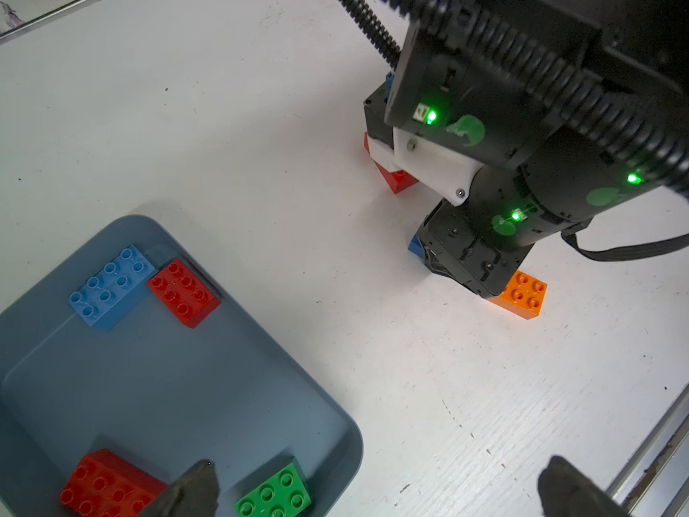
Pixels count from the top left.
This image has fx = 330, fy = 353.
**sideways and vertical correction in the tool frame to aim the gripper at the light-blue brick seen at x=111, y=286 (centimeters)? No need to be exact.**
left 23 and down 4

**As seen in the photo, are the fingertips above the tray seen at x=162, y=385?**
no

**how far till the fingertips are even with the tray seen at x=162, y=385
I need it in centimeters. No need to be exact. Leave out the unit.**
15

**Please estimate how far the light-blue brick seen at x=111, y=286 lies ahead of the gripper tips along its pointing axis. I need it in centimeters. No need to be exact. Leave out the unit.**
19

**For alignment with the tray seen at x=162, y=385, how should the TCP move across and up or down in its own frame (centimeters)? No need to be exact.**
left 19 and down 11

